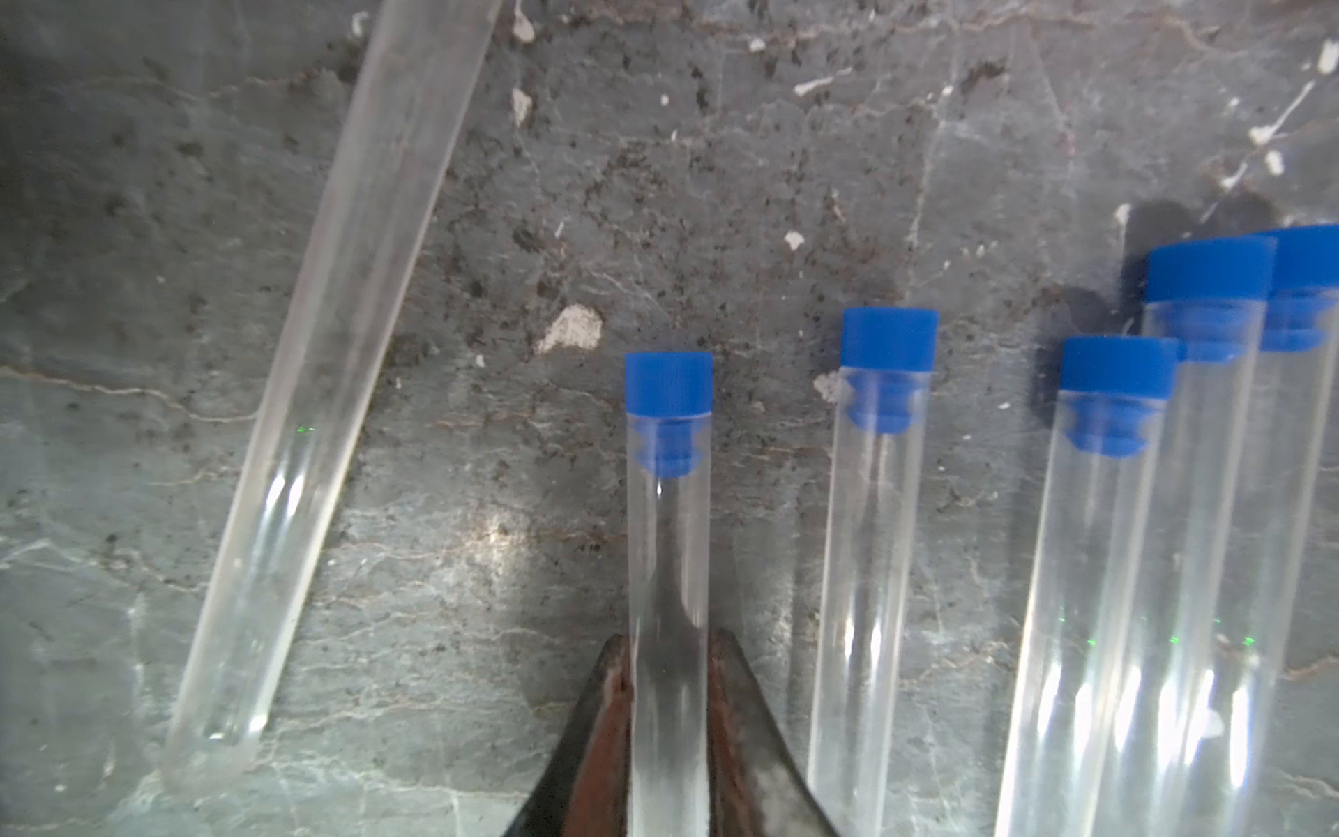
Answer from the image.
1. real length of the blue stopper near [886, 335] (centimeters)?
1.6 centimeters.
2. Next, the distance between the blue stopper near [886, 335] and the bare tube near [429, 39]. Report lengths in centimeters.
9.4 centimeters.
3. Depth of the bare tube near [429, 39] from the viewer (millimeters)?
83 millimeters.
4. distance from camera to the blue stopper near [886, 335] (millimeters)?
80 millimeters.
